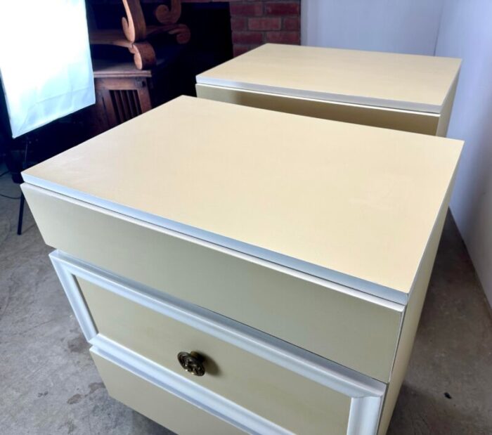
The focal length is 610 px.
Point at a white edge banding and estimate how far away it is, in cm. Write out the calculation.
Pixel: (233, 246)
Edges: (22, 176), (405, 302)
Size in the image = √((405 - 22)² + (302 - 176)²) = 403 px
Physical size ≈ 48.9 cm
Distance = focal length · physical size / size in the image = 610 · 48.9 / 403 = 74.0 cm
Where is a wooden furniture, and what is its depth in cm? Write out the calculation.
Pixel: (339, 86)
Edges: (198, 75), (453, 94)
Size in the image = √((453 - 198)² + (94 - 75)²) = 256 px
Physical size ≈ 50.4 cm
Distance = focal length · physical size / size in the image = 610 · 50.4 / 256 = 120.1 cm
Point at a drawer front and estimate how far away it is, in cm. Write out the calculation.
Pixel: (228, 282)
Edges: (28, 201), (396, 344)
Size in the image = √((396 - 28)² + (344 - 201)²) = 395 px
Physical size ≈ 50.4 cm
Distance = focal length · physical size / size in the image = 610 · 50.4 / 395 = 77.8 cm
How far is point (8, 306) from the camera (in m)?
1.59
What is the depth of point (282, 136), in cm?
98.9
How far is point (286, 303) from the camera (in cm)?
75.3
